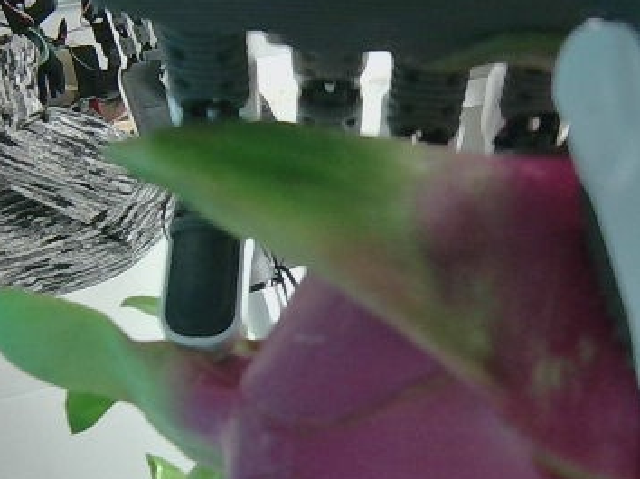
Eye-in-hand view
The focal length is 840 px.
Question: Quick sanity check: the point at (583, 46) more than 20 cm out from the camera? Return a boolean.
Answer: false

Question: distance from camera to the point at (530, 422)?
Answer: The distance from the camera to the point at (530, 422) is 8.6 cm.

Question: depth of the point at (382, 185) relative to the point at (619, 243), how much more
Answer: Subtracting the depth of the point at (619, 243) from that of the point at (382, 185) gives 2.0 cm.

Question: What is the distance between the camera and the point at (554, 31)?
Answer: Looking through the camera, the point at (554, 31) is about 9.2 cm away.

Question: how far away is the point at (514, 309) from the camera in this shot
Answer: Along the camera's viewing axis, the point at (514, 309) is 8.9 cm out.

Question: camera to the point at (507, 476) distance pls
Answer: The distance between the lens and the point at (507, 476) is 9.2 cm.

